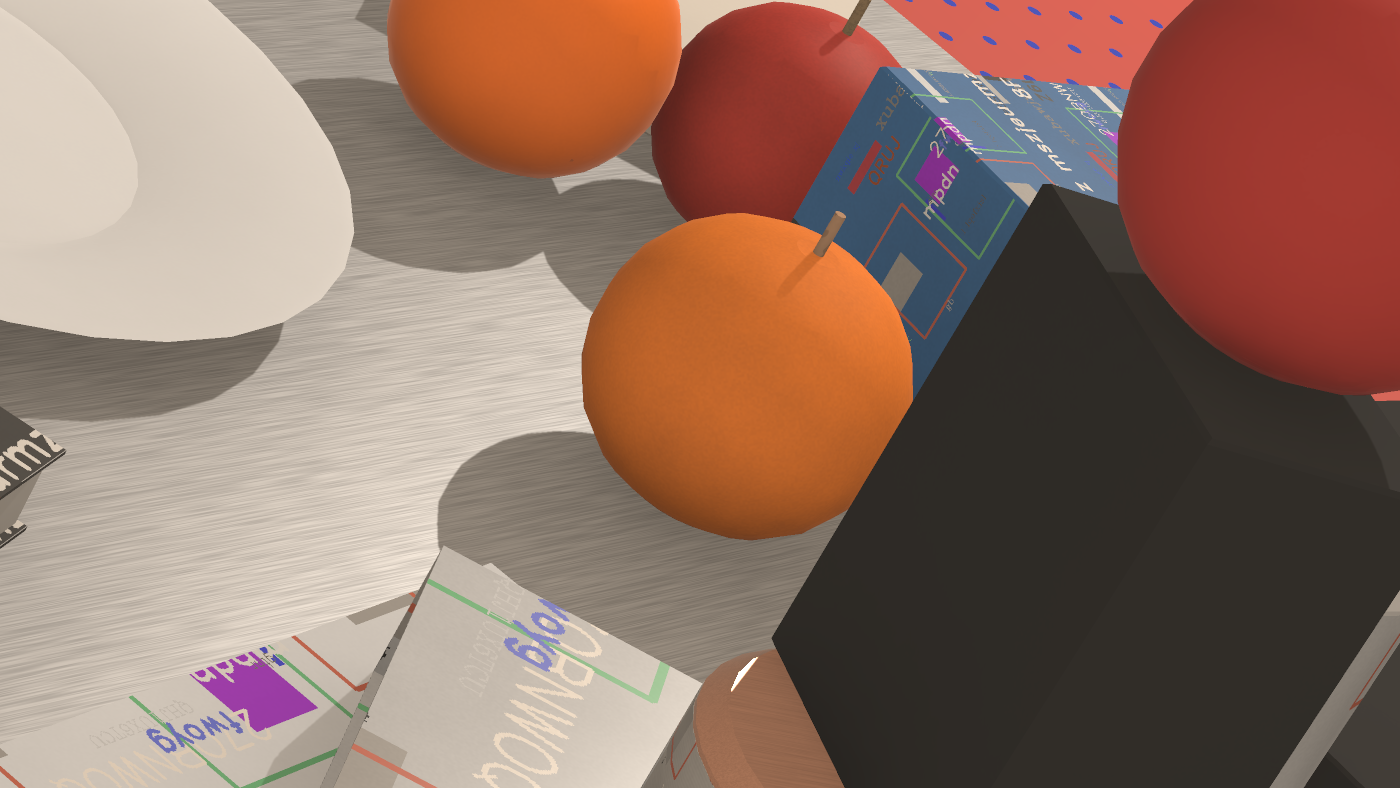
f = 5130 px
I'm trying to figure out if pixel (255,221) or pixel (746,736) is closer to the camera. Which?
=> pixel (746,736)
need distance pixel (746,736) to pixel (648,636)
I need it in meters. Just the number.
=> 0.237
How far back from the lens is pixel (318,202)? I need it in meters. Just the number.
=> 1.106
Say how much deeper pixel (293,123) sits than pixel (844,638). I need it in meters. Just the number.
=> 0.314
Would you say pixel (648,636) sits under 0.45 metres away from the camera? (yes/no)
=> No.
I want to know how far pixel (213,503) is from the camera. I need it in meters. Just the number.
=> 1.005
